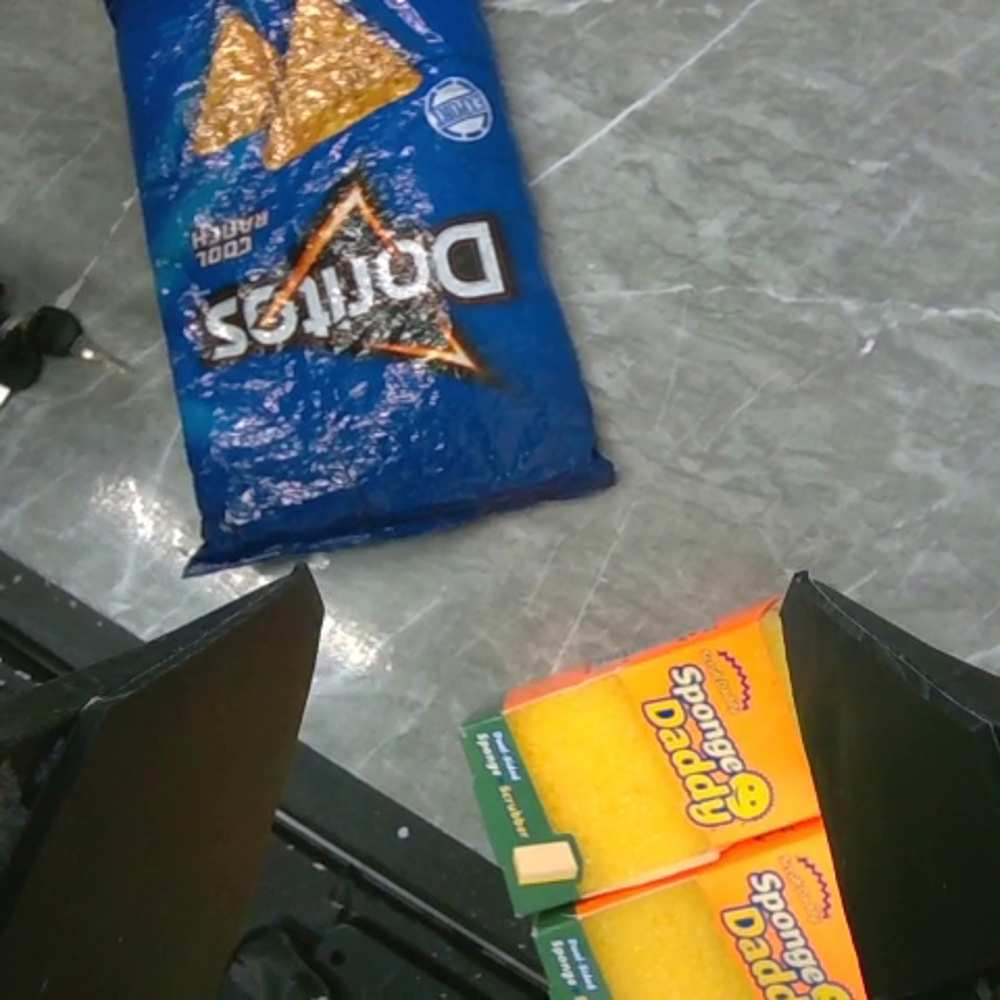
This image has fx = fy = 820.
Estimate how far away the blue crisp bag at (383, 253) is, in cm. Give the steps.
Real size ≈ 16.7 cm
Edges: (160, 286), (535, 232)
Size in the image = √((535 - 160)² + (286 - 232)²) = 379 px
Depth = focal length · real size / size in the image = 820 · 16.7 / 379 = 36.1 cm
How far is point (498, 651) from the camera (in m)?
0.361
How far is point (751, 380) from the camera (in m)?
0.365
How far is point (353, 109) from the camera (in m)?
0.349
